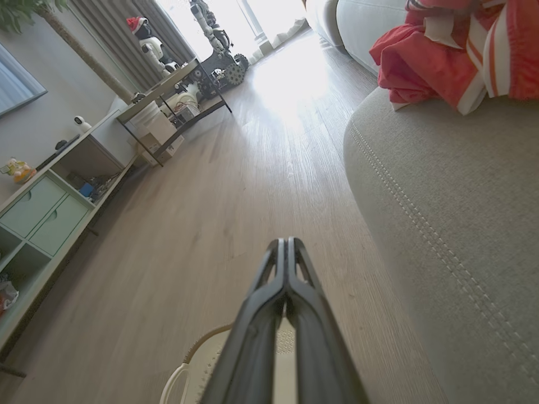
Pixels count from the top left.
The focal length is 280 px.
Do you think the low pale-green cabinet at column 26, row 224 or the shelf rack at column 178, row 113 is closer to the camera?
The low pale-green cabinet.
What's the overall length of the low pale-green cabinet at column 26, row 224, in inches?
13.9 in.
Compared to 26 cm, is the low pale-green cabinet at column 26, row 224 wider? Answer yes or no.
No.
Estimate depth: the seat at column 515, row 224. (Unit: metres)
0.183 m.
